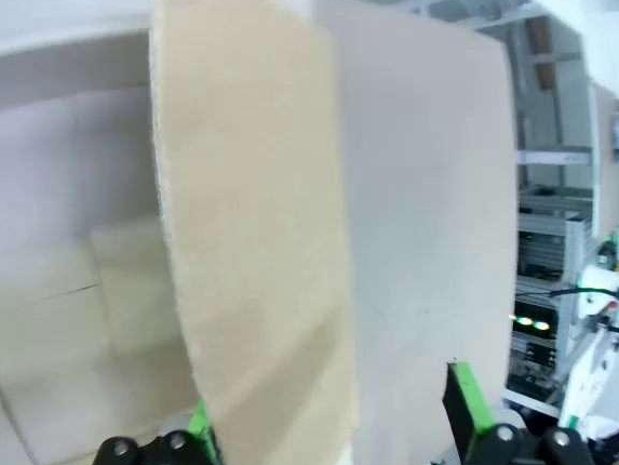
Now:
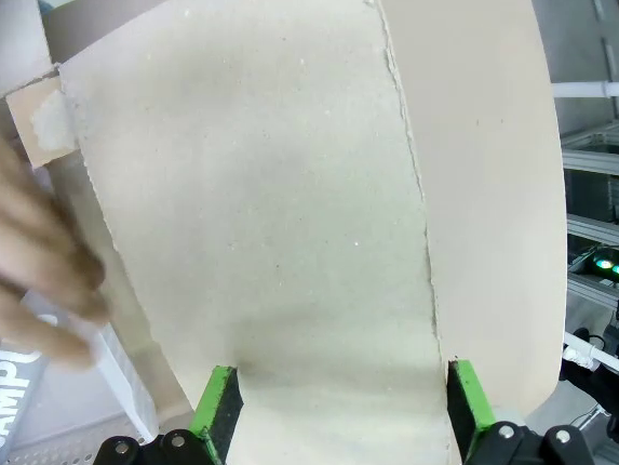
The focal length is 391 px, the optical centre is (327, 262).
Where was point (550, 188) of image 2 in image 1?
[508, 221]
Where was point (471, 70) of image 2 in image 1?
[470, 125]
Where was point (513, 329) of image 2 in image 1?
[479, 332]
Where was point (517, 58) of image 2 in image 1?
[497, 121]
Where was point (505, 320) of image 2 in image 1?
[474, 323]
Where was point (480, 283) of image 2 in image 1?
[462, 289]
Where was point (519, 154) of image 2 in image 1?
[492, 192]
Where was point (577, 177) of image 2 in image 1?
hidden
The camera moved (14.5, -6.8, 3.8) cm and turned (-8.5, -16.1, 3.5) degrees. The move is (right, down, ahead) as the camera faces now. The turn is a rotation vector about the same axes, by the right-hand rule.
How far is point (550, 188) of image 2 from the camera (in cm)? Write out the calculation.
Match in image 1: (508, 221)
Lens distortion: too large to triangulate
Estimated depth ~ 38.0 cm
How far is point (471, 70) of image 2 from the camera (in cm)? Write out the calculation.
Match in image 1: (470, 125)
Lens distortion: too large to triangulate
Estimated depth ~ 30.5 cm
